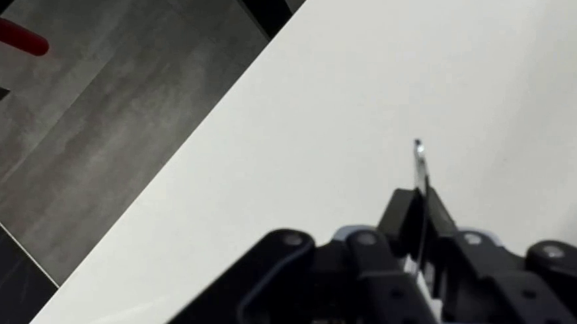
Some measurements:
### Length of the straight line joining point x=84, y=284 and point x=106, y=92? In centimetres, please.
My estimate is 112.3 cm.

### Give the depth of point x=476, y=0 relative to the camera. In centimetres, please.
Point x=476, y=0 sits about 27.8 cm away.

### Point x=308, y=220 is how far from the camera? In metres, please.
The depth is 0.286 m.

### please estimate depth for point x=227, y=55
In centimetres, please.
Roughly 127.3 cm.

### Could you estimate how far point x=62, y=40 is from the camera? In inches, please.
Its depth is about 54.4 in.

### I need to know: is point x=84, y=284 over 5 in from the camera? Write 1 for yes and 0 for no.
1

